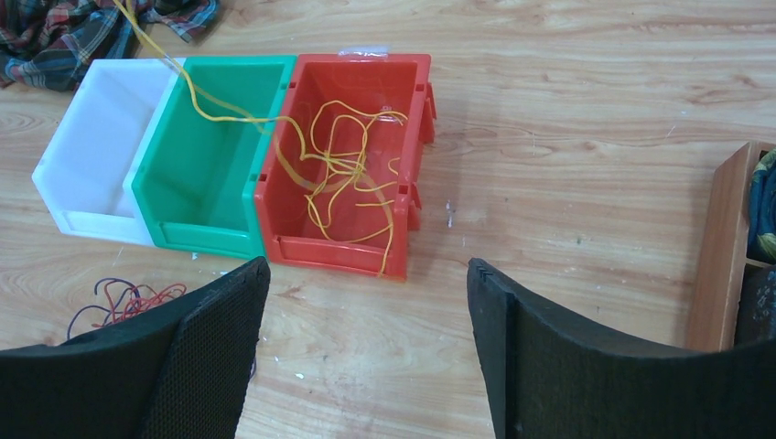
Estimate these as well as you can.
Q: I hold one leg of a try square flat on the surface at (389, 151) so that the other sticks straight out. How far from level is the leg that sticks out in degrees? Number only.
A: 89
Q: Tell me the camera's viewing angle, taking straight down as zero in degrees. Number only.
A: 24
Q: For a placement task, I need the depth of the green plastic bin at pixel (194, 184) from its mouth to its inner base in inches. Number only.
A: 3
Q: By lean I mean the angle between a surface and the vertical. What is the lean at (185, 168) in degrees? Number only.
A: 1
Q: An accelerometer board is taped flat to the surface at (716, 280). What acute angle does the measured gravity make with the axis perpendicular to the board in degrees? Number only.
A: 89
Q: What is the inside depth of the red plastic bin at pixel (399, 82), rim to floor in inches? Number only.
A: 3
